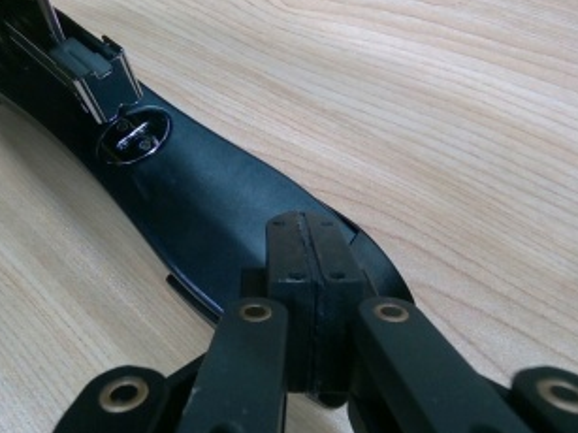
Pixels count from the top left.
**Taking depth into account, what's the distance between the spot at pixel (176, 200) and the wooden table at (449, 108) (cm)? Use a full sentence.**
The wooden table at (449, 108) lies at a distance from the spot at pixel (176, 200) of about 11.1cm.

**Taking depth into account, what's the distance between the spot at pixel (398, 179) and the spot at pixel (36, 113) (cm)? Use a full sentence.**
The spot at pixel (36, 113) lies at a distance from the spot at pixel (398, 179) of about 13.5cm.

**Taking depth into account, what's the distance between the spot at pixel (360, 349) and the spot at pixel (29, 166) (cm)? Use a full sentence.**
The spot at pixel (29, 166) lies at a distance from the spot at pixel (360, 349) of about 15.4cm.

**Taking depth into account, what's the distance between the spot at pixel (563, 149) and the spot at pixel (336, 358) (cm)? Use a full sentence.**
The spot at pixel (336, 358) lies at a distance from the spot at pixel (563, 149) of about 12.8cm.

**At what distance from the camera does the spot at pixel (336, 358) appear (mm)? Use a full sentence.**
The range from the camera to the spot at pixel (336, 358) is 72mm.

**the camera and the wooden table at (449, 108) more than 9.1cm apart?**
yes

